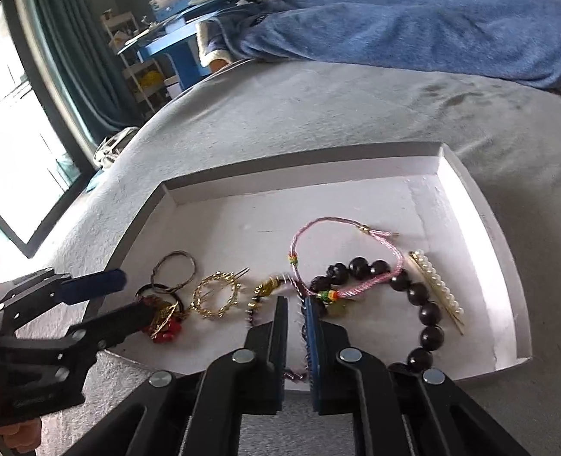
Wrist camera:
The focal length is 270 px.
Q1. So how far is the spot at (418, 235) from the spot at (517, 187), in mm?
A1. 138 millimetres

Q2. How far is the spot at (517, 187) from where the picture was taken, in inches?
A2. 7.1 inches

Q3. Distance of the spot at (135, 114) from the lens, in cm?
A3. 166.1 centimetres

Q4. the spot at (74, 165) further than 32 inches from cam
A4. Yes

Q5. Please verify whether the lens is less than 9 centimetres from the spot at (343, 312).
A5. No

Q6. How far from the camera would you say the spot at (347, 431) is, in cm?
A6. 10.5 centimetres

